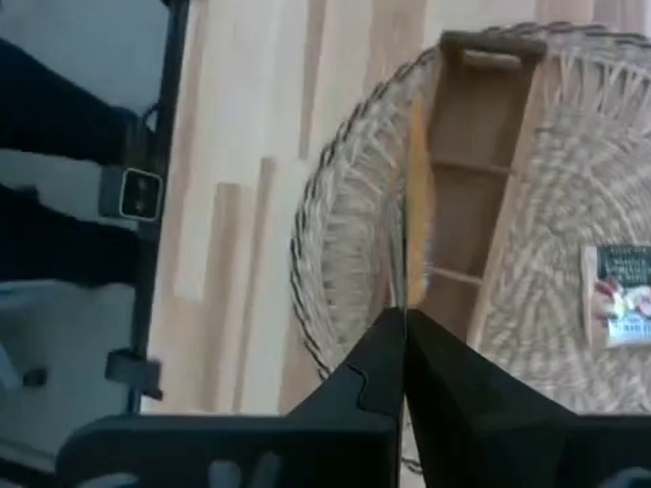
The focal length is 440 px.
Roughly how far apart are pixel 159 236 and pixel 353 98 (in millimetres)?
226

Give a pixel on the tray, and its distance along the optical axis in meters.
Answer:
(468, 197), 0.335 meters

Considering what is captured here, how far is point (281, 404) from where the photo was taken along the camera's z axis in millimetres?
389

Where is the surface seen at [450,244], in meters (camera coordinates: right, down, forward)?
(0.099, 0.001, 0.338)

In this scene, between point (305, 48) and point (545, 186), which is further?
point (305, 48)

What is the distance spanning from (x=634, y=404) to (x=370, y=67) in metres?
0.336

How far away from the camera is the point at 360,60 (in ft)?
1.255

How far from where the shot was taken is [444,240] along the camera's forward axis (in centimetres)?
34.0

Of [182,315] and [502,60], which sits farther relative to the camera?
[182,315]

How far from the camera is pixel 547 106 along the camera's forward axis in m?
0.327

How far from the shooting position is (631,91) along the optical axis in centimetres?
30.8

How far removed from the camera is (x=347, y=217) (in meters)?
0.376

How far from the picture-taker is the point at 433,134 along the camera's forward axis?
0.336m

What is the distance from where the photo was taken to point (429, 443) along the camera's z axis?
0.078 meters

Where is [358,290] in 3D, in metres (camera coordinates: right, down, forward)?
(0.029, 0.039, 0.370)

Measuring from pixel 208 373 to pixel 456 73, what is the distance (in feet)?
1.096

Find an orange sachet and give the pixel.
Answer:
(415, 216)

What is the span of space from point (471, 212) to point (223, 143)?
0.778ft

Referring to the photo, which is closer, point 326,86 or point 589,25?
point 589,25
